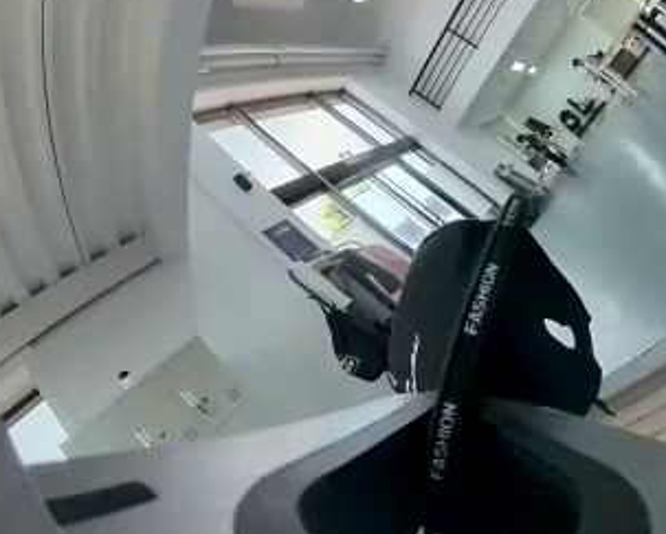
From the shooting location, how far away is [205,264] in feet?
8.934

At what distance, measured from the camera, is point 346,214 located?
13.388 feet

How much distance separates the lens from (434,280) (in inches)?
5.93

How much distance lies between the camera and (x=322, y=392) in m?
2.335

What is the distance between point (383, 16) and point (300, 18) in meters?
2.165

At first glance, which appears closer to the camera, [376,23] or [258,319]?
[258,319]

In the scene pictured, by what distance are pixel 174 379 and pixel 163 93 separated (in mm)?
1403

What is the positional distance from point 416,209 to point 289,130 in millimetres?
2272

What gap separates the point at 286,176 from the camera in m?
4.193

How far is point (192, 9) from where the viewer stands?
133.1 cm

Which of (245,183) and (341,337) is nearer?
(341,337)

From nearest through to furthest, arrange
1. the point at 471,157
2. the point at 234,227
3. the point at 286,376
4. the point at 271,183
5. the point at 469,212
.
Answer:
the point at 286,376 → the point at 234,227 → the point at 271,183 → the point at 469,212 → the point at 471,157

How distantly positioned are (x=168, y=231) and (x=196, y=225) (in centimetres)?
52.2

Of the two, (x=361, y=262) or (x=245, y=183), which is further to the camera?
(x=245, y=183)

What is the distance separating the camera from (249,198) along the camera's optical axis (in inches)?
128.49

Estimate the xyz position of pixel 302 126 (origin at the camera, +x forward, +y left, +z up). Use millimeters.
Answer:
(5137, 564, 2182)

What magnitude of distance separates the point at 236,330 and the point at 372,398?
107.5 cm

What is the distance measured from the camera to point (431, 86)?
618.0 cm

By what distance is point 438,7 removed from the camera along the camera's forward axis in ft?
17.046

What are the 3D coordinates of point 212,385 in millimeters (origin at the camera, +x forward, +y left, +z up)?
(1748, 637, -601)

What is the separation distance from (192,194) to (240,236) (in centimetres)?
64.5

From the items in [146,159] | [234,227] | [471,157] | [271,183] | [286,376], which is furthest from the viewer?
[471,157]

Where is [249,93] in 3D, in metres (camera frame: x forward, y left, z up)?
(4.798, 1.370, 2.528)
